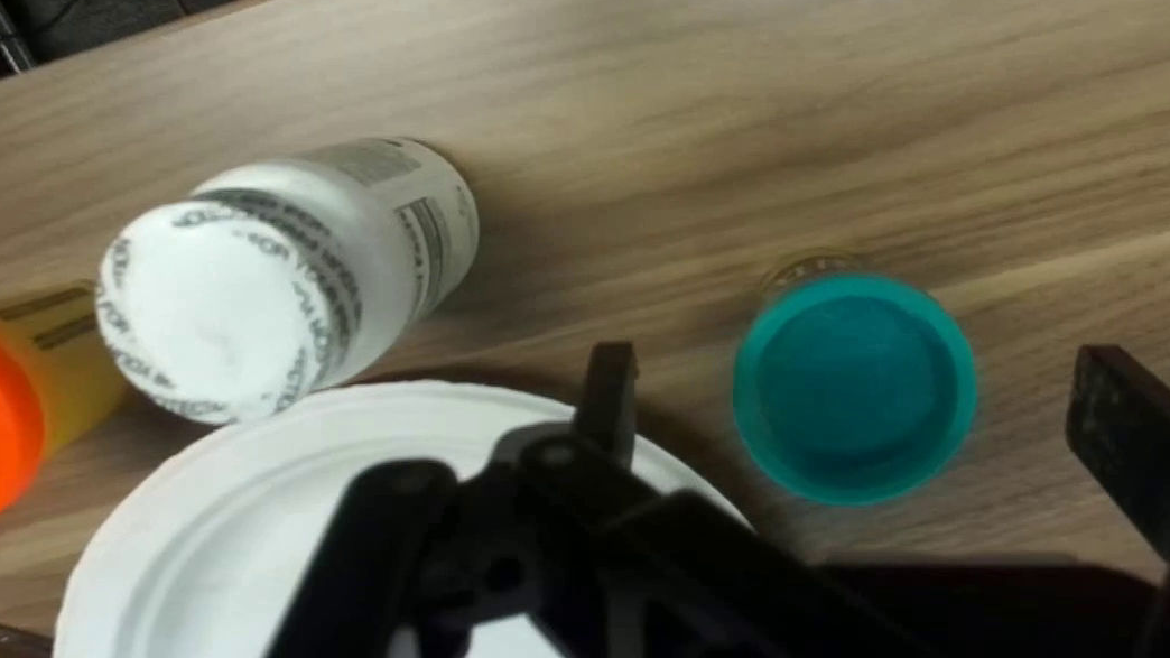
Tell me how wide the teal lid located at x=854, y=387 is. Give it in cm. 5.0 centimetres.
Find the distance between the teal lid located at x=854, y=387 and the camera. Give it in cm. 17.4 centimetres.
To grasp the small-capped white bottle located at x=271, y=278, what opening width is needed, in cm? 4.3 centimetres.
Longest side of the small-capped white bottle located at x=271, y=278 — how long, in cm? 8.5 centimetres.
